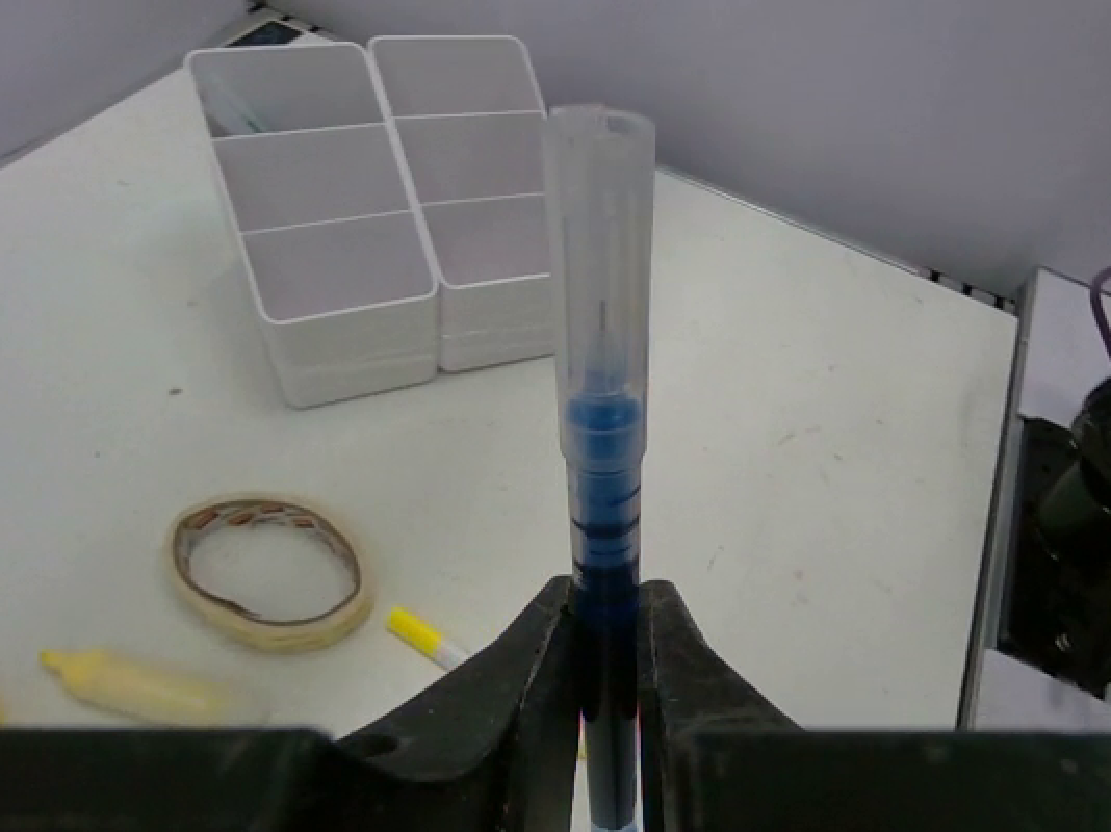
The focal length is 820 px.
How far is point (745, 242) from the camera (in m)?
0.655
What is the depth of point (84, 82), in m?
0.618
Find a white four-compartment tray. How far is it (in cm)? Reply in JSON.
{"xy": [377, 175], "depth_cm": 46.7}
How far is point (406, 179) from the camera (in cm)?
46.0
